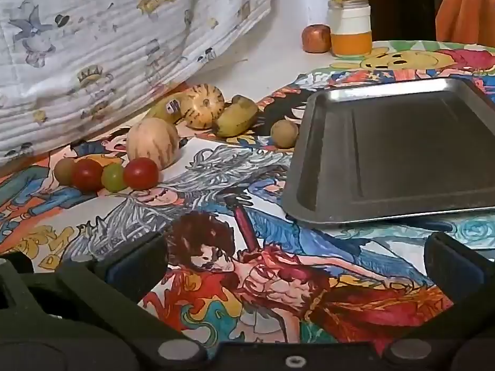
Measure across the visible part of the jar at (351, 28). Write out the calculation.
True size ≈ 7.5 cm
Edge pixels: (330, 30), (370, 27)
Size in the image = √((370 - 330)² + (30 - 27)²) = 40 px
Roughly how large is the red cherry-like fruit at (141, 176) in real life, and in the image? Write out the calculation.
True size ≈ 2.8 cm
Edge pixels: (141, 157), (141, 190)
Size in the image = 190 - 157 = 33 px
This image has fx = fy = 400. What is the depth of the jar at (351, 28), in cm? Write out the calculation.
Depth = focal length · true size / size in the image = 400 · 7.5 / 40 = 75.0 cm
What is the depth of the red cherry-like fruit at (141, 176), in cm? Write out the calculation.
Depth = focal length · true size / size in the image = 400 · 2.8 / 33 = 33.9 cm
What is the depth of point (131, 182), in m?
0.32
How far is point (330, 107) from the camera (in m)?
0.47
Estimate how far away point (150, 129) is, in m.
0.35
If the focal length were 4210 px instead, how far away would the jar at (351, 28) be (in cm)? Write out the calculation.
Depth = focal length · true size / size in the image = 4210 · 7.5 / 40 = 789.4 cm
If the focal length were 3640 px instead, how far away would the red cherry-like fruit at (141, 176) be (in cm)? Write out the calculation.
Depth = focal length · true size / size in the image = 3640 · 2.8 / 33 = 308.8 cm
